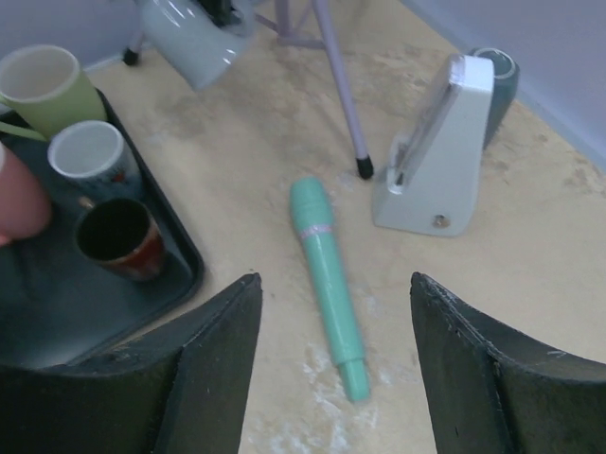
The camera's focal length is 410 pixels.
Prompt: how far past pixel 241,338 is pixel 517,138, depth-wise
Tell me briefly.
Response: It's 41.3 centimetres farther away.

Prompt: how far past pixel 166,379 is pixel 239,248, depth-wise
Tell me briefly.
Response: It's 40.3 centimetres farther away.

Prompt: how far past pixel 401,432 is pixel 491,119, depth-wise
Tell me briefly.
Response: It's 8.9 centimetres farther away.

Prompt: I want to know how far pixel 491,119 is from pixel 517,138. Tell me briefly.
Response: approx 9.2 centimetres

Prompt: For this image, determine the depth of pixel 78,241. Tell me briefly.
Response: It's 38.0 centimetres away.

